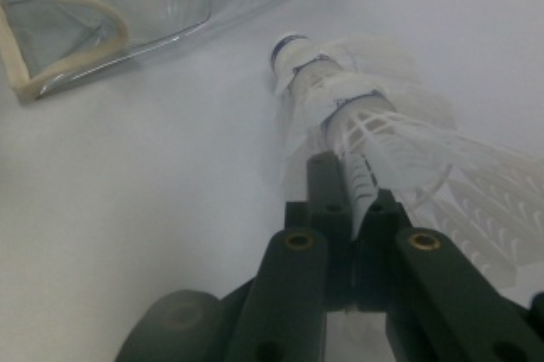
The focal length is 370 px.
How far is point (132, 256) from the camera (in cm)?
14.4
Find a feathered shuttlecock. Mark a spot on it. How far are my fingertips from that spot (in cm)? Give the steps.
Where the fingertips would meet: at (334, 180), depth ≈ 11.2 cm
Feathered shuttlecock: at (475, 189), depth ≈ 11.6 cm
Ahead = object depth - fingertip depth = 11.6 - 11.2 = 0.4 cm
Right of the fingertips ≈ 4.5 cm
Down from the fingertips ≈ 0.3 cm
Total distance = sqrt(ahead^2 + right^2 + down^2) = sqrt(0.4^2 + 4.5^2 + 0.3^2) = 4.5 cm
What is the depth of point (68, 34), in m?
0.237
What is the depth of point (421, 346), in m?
0.061
